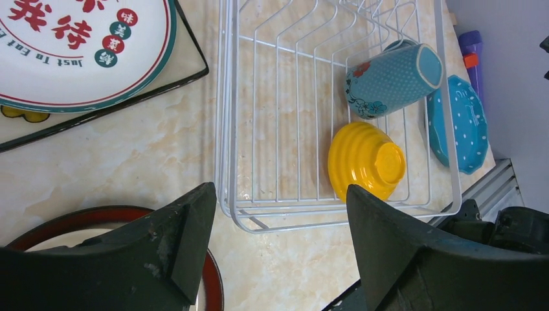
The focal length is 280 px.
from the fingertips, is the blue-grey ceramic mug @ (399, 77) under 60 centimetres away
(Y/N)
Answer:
Y
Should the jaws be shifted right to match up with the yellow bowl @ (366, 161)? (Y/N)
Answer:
Y
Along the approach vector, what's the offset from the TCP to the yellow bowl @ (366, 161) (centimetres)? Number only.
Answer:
13.7
